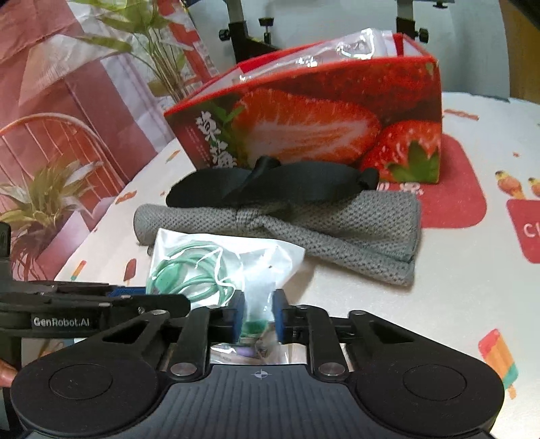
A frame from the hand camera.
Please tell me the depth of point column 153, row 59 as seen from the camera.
20.4in.

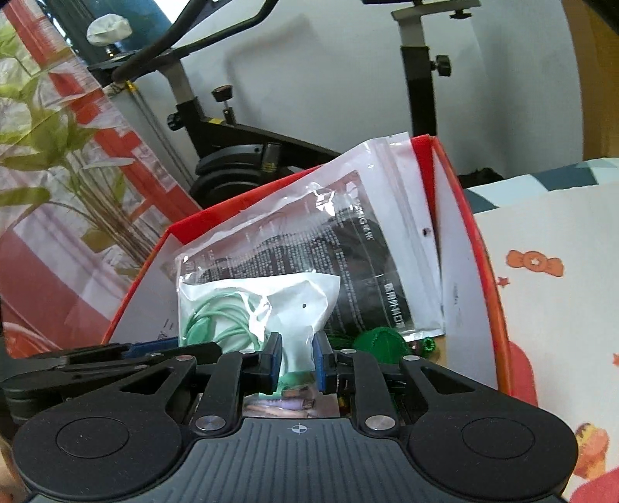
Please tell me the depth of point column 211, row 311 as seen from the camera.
7.8in.

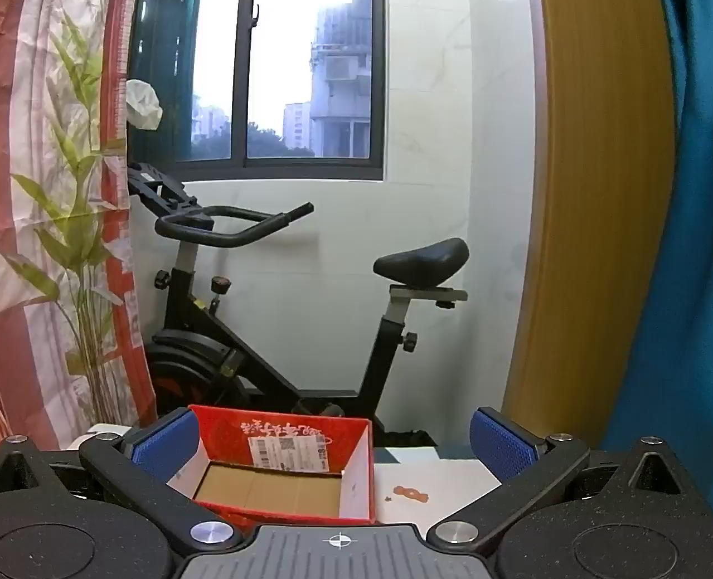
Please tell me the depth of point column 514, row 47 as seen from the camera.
30.9in.

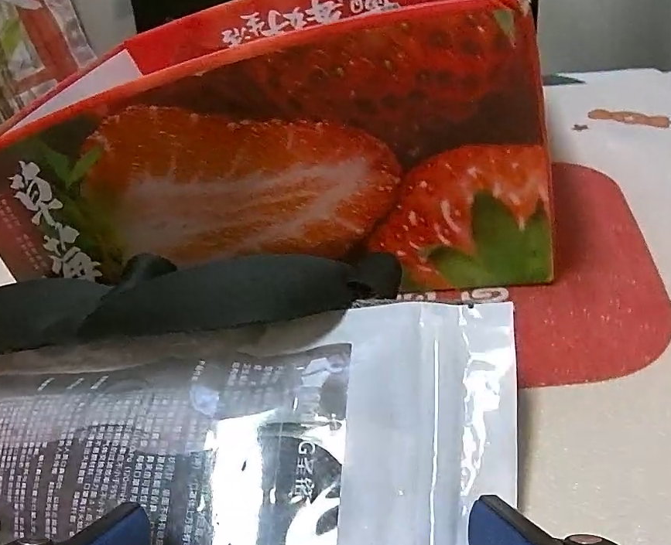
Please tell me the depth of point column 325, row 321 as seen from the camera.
7.5in.

